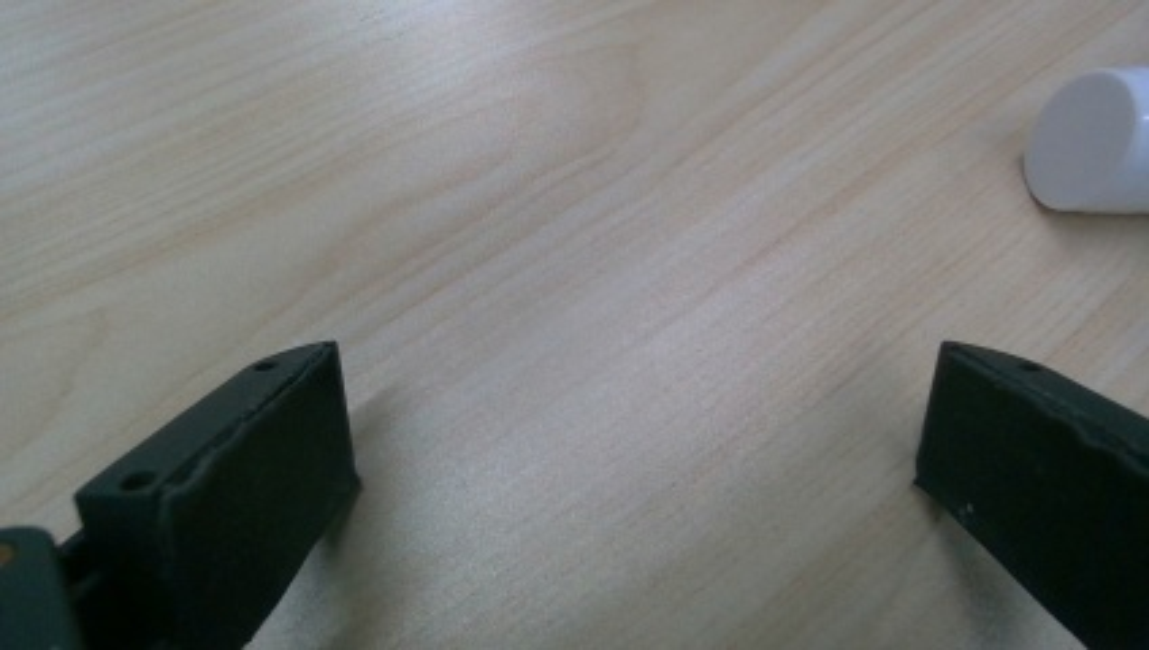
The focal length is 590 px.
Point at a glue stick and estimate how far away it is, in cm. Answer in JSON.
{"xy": [1093, 144], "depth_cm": 10.8}
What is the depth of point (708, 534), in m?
0.09
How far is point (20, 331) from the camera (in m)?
0.11
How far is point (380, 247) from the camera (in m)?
0.12
